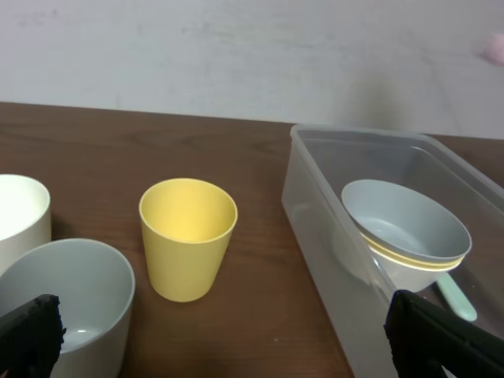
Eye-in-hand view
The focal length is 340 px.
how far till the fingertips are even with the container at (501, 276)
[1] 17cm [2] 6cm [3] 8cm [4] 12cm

[1] 17cm

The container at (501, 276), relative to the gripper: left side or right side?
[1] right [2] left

[1] right

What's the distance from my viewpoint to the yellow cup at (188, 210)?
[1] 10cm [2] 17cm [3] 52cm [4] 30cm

[4] 30cm

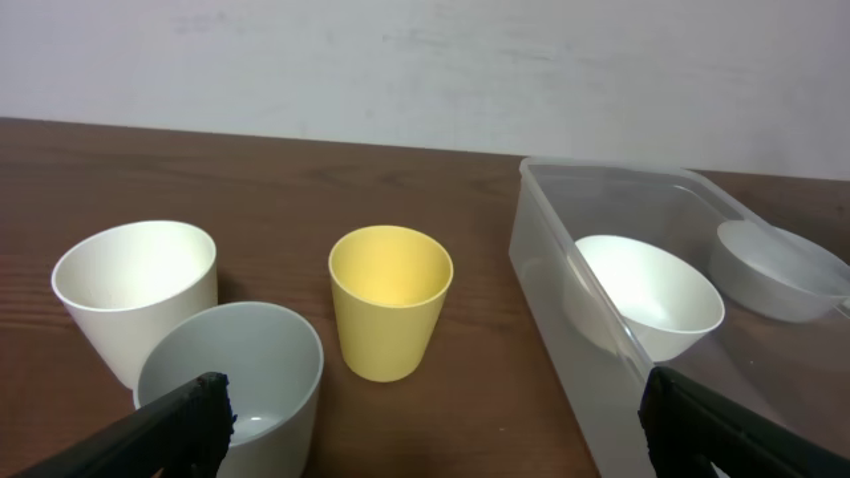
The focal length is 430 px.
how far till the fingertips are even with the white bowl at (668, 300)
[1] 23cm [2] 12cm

[1] 23cm

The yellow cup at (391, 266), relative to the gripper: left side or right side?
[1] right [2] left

[2] left

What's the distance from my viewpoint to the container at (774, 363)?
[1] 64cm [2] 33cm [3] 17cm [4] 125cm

[2] 33cm

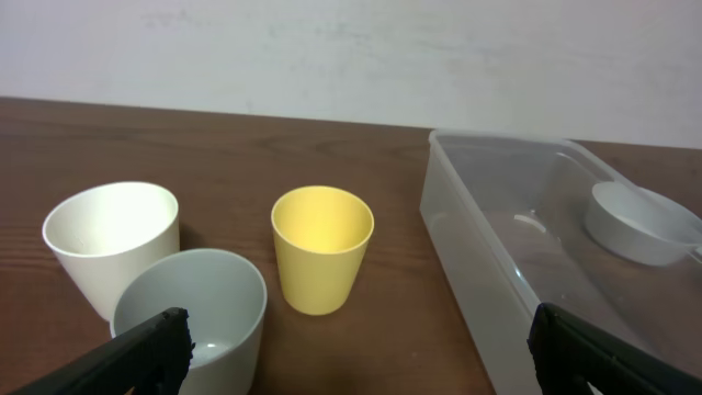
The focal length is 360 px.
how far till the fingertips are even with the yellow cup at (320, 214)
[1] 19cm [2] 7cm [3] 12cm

[1] 19cm

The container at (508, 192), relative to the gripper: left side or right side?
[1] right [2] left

[1] right

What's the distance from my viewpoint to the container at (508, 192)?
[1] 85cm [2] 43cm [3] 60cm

[2] 43cm

